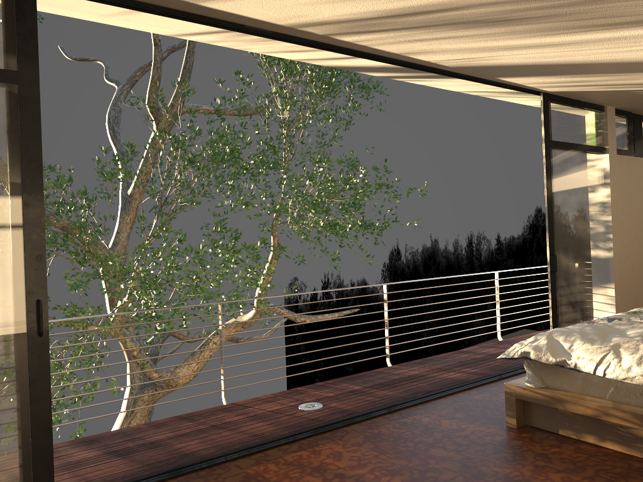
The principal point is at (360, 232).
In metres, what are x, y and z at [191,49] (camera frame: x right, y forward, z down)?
(-3.38, 11.11, -3.66)

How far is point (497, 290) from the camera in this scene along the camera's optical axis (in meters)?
6.26

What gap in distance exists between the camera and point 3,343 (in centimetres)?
247

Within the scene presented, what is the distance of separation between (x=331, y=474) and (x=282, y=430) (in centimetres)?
74

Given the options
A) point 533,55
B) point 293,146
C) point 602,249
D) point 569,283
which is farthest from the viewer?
point 293,146

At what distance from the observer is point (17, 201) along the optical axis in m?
2.52

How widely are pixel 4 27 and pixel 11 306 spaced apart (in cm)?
126

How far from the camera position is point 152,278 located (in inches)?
236

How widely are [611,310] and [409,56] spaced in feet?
11.6

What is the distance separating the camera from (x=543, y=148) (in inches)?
200

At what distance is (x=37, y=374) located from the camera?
2.54 m

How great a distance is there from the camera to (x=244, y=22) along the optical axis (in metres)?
3.19

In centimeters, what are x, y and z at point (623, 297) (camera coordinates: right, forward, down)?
(275, 581, 67)

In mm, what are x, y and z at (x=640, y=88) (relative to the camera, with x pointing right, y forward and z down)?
(2317, 4582, -1189)

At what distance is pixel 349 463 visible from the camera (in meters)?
3.01

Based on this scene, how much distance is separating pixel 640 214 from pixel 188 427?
5086 mm

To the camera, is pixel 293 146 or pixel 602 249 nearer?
pixel 602 249

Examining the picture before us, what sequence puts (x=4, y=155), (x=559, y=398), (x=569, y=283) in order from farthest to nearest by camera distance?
1. (x=569, y=283)
2. (x=559, y=398)
3. (x=4, y=155)

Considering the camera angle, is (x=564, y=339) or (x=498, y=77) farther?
(x=498, y=77)

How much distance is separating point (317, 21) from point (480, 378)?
3.10 m

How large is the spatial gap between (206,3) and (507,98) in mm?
3750

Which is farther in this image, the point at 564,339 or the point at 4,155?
the point at 564,339

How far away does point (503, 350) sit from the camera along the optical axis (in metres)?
5.65
